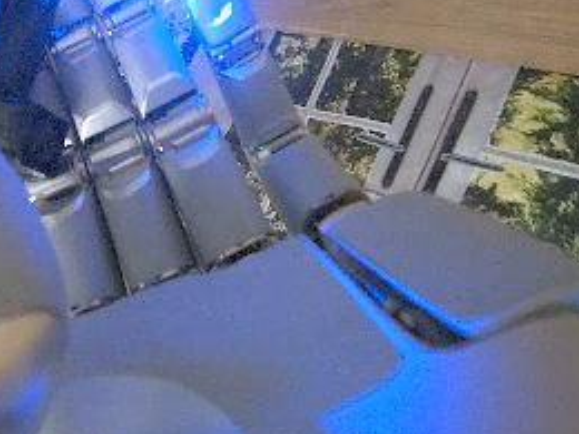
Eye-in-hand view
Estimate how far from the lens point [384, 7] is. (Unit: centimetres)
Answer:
That's 60 cm.
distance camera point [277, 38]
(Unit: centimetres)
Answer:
77 cm.
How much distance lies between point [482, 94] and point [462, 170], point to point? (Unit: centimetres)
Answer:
8 cm or so.
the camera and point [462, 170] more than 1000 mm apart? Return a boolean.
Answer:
False
